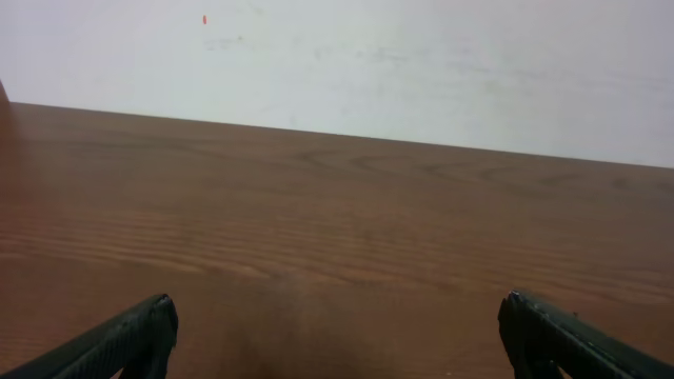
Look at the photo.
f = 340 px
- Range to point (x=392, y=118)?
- 60.0 cm
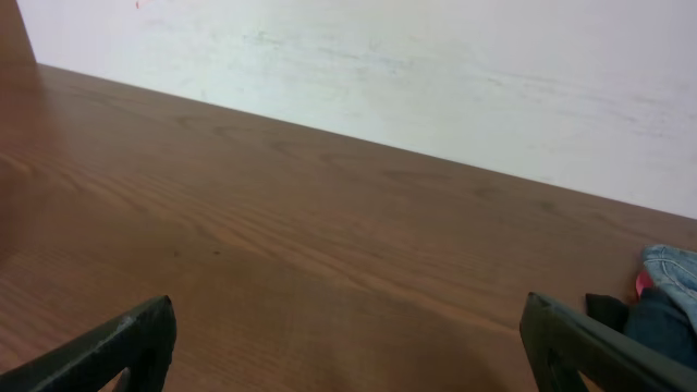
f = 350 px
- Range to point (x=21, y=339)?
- 25.2 cm
